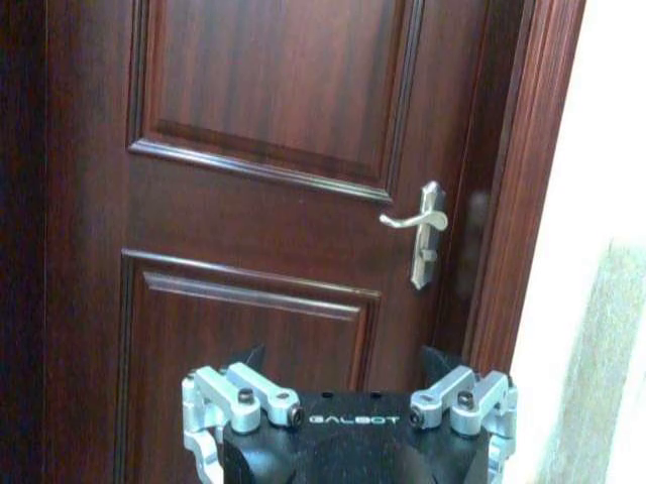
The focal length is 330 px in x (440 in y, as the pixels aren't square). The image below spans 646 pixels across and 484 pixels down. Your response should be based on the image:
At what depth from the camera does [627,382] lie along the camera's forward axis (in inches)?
24.40

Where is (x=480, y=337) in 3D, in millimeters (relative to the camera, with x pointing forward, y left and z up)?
(543, -250, -114)

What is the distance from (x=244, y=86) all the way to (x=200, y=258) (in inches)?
9.50

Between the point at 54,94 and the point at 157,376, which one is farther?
the point at 157,376

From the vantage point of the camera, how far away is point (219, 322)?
619 millimetres

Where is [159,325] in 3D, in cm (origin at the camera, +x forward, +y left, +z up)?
(60.8, 31.1, -11.1)

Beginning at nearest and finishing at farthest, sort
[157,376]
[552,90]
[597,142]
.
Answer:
[552,90]
[597,142]
[157,376]

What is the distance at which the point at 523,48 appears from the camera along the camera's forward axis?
50.5cm

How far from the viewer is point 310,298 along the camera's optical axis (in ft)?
2.073

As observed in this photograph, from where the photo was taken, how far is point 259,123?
57.8 centimetres

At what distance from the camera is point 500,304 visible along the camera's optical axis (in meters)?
0.532

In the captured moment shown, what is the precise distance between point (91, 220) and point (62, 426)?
0.304 meters

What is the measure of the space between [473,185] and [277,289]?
38.1cm

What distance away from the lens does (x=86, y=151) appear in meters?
0.549

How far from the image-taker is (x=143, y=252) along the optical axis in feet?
1.919

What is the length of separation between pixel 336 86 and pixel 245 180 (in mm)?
203

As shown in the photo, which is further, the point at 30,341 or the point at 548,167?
the point at 30,341

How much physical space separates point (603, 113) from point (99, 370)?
93.3cm

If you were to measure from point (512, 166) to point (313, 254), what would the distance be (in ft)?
1.138

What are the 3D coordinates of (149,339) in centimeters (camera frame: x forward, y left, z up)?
(61.0, 33.0, -13.1)

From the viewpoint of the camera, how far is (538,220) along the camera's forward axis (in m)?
0.513

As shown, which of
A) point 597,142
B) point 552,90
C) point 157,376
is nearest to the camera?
point 552,90

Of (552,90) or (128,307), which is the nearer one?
(552,90)
